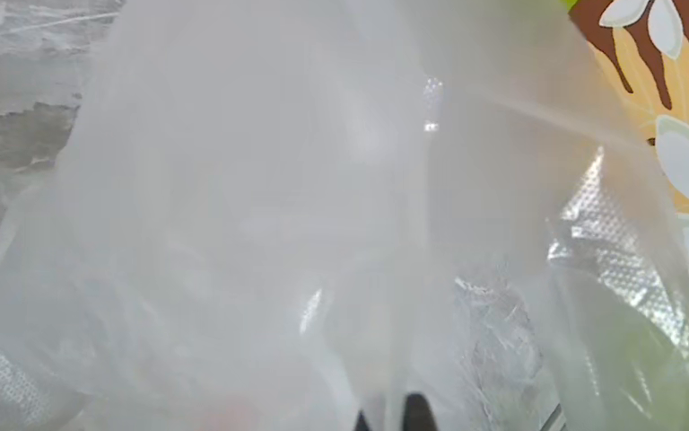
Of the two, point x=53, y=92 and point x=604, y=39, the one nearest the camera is point x=53, y=92.
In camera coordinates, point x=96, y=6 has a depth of 33 centimeters.
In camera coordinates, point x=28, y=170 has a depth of 29 centimeters.
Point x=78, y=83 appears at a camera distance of 31 centimeters.
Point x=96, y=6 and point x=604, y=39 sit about 55 centimeters from each other.
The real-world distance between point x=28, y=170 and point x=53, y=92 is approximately 4 centimeters.
